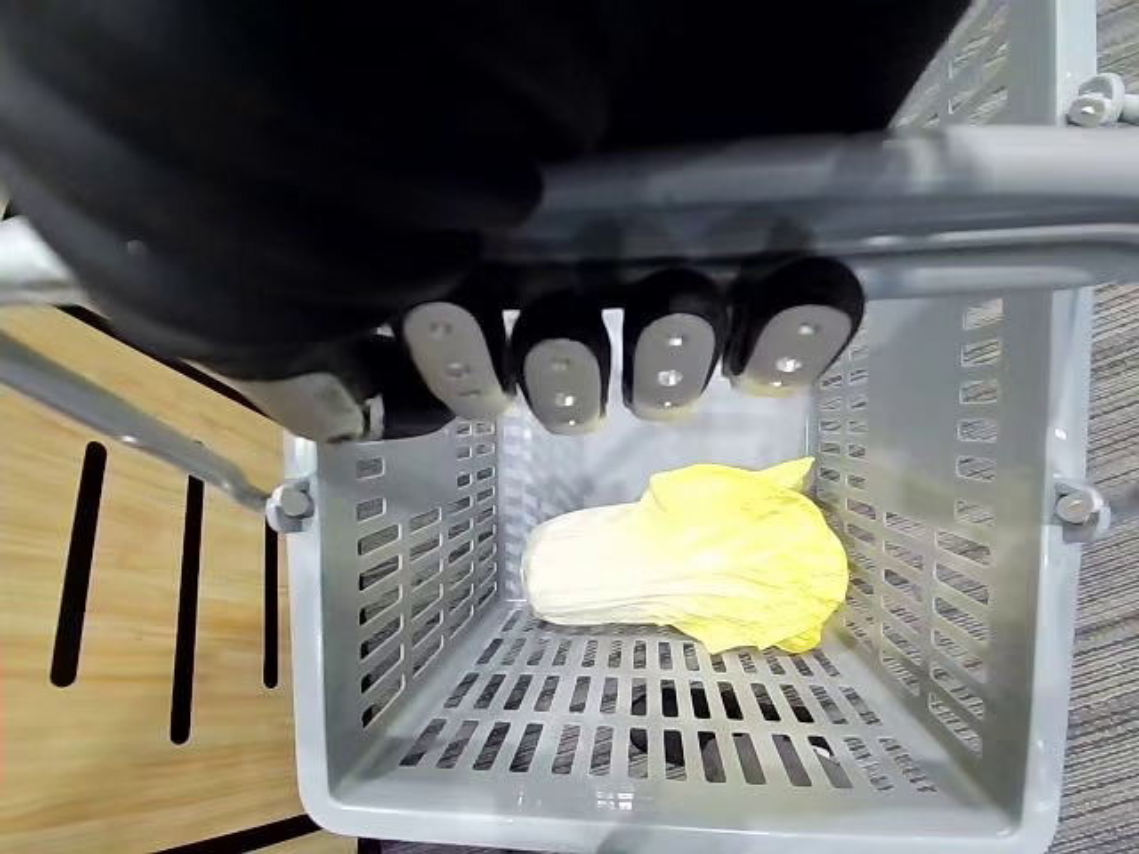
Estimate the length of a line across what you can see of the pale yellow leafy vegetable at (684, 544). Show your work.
Actual span ≈ 10.0 cm
Edges: (679, 467), (690, 636)
Span in pixels = √((690 − 679)² + (636 − 467)²) = 169 px
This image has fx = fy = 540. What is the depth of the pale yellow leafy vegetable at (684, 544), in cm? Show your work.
Distance = focal length × actual span ÷ span in pixels = 540 × 10.0 ÷ 169 = 32.0 cm
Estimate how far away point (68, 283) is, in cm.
8.9
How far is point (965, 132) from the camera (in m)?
0.07
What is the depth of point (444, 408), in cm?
10.6
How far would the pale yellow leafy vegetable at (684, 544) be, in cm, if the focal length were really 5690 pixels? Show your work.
Distance = focal length × actual span ÷ span in pixels = 5690 × 10.0 ÷ 169 = 336.7 cm
